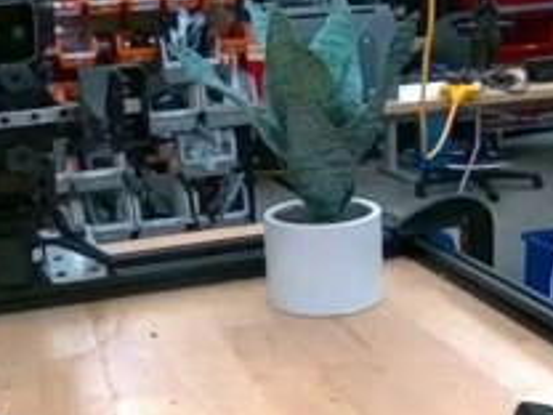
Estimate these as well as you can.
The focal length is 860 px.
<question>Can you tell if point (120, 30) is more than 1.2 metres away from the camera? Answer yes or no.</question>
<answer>yes</answer>
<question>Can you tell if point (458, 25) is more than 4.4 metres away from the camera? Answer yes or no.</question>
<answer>no</answer>
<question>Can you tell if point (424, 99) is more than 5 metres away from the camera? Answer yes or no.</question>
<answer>no</answer>
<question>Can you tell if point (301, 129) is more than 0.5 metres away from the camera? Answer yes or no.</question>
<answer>yes</answer>
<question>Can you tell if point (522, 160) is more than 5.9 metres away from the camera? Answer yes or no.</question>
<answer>no</answer>
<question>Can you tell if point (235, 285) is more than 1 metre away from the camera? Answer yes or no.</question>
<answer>no</answer>
